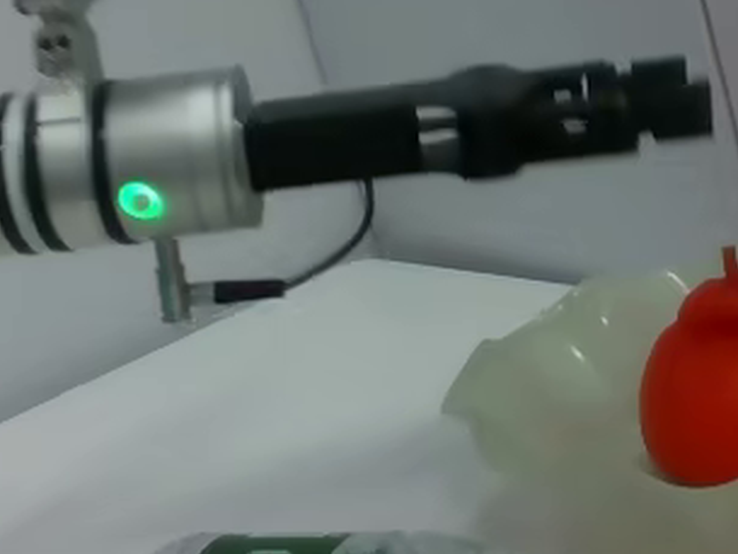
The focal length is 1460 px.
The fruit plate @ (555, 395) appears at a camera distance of 0.611m.
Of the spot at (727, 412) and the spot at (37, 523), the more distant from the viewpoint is the spot at (37, 523).
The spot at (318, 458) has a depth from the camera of 0.707m.
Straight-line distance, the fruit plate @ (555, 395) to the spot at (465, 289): 0.287m.
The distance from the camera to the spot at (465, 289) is 0.894m.
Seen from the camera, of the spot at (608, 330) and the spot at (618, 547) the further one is the spot at (608, 330).
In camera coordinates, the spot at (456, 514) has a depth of 0.610m.
